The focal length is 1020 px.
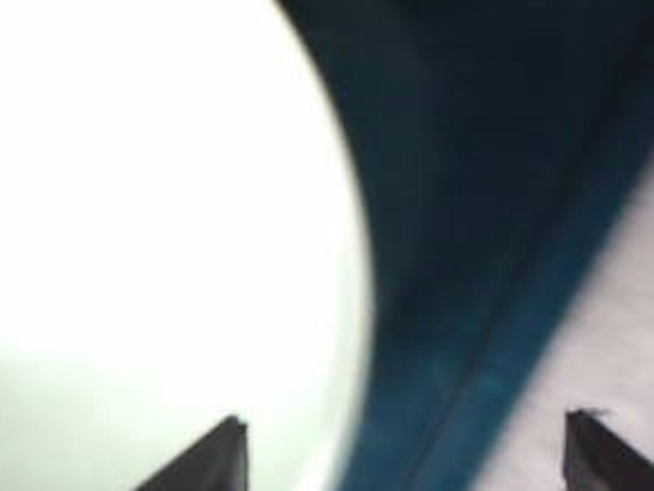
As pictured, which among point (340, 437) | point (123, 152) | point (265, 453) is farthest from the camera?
point (123, 152)

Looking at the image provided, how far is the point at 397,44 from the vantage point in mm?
177

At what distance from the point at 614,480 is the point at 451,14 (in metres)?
0.10

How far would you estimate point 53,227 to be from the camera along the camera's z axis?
188 mm

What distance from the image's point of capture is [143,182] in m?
0.18

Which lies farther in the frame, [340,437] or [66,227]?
[66,227]

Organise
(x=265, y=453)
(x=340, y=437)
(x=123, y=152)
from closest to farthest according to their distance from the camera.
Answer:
(x=340, y=437) → (x=265, y=453) → (x=123, y=152)

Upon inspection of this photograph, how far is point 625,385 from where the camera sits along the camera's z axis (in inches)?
7.43

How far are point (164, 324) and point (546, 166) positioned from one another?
7.5 cm

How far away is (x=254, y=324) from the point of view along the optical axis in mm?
180

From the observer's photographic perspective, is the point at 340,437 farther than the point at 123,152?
No

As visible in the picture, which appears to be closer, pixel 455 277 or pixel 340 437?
pixel 340 437

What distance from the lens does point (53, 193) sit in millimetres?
186

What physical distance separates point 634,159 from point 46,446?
0.12 m

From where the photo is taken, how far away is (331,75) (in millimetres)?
181

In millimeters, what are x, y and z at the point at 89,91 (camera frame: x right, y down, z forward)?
(-40, -26, 177)

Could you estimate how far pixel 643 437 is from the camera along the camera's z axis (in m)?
0.19

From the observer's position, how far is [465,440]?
0.19 m

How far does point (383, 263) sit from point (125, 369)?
0.05 m

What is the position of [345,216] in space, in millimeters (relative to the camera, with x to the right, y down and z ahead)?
(2, -4, 129)

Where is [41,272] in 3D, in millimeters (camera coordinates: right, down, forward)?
(-52, 5, 191)

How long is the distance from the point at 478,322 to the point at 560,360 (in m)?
0.02

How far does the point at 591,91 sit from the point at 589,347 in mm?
48
